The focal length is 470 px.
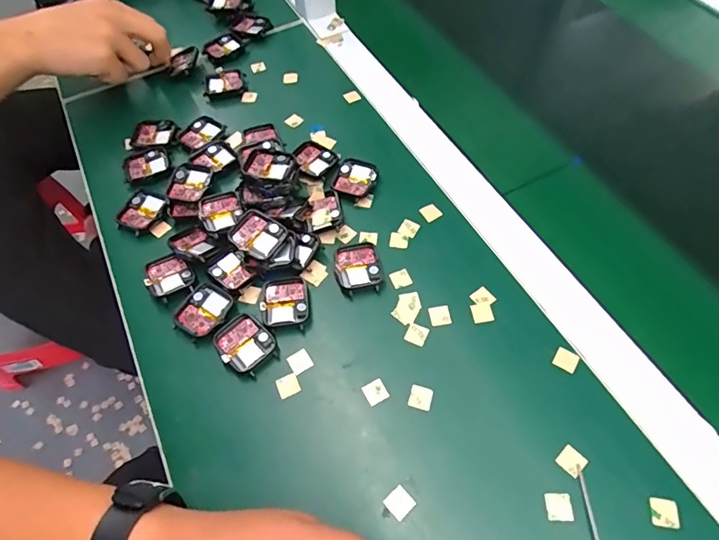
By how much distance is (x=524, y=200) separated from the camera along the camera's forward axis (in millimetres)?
443

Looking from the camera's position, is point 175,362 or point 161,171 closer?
point 175,362

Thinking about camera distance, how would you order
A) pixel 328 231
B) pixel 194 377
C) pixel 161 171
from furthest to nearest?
pixel 161 171 → pixel 328 231 → pixel 194 377

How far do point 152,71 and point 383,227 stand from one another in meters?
0.340

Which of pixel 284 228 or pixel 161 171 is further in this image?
pixel 161 171

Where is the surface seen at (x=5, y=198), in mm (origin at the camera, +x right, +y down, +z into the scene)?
(-568, -115, 749)

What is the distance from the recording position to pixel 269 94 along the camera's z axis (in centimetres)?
52.3

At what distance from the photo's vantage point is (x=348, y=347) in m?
0.360

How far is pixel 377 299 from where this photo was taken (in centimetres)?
37.8

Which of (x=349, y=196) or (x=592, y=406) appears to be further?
(x=349, y=196)

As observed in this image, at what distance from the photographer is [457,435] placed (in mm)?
321

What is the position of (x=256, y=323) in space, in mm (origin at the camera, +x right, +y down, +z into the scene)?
(-81, 42, 366)

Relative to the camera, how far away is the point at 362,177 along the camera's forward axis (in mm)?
440

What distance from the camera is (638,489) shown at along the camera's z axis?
300mm

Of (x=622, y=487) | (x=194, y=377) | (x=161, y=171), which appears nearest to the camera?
(x=622, y=487)

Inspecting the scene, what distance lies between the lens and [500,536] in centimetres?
29.1

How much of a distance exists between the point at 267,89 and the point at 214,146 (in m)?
0.110

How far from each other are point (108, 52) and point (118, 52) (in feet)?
0.080

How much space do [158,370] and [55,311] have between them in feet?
1.458

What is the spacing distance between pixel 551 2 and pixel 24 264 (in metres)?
0.924

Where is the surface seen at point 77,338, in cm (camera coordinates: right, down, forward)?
(-44.3, 10.8, 73.5)

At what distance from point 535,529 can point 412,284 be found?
189 millimetres

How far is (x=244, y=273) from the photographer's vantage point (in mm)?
393
